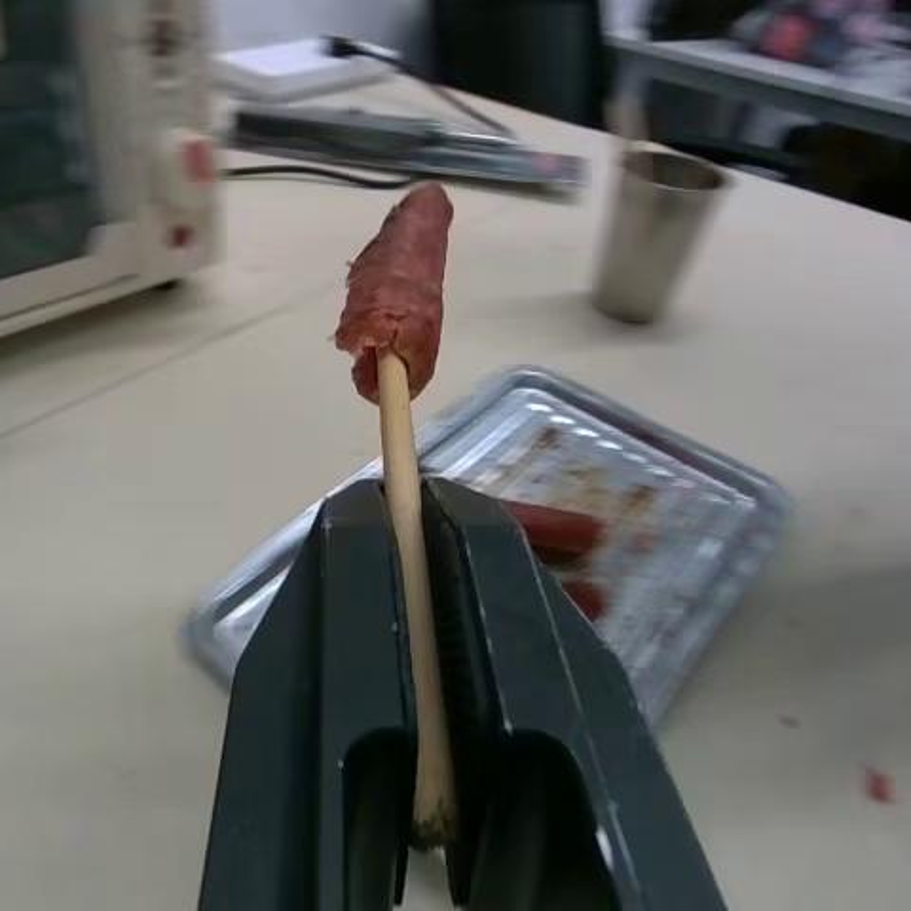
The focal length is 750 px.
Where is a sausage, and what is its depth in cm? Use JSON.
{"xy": [393, 298], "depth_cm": 12.6}
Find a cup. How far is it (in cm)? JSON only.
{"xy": [667, 194], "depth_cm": 41.0}
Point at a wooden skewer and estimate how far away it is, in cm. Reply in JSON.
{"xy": [401, 475], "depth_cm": 9.6}
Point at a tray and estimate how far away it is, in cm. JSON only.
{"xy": [693, 517], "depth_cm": 31.9}
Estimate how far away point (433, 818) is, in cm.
6.5
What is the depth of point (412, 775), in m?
0.06
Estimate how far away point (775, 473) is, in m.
0.35
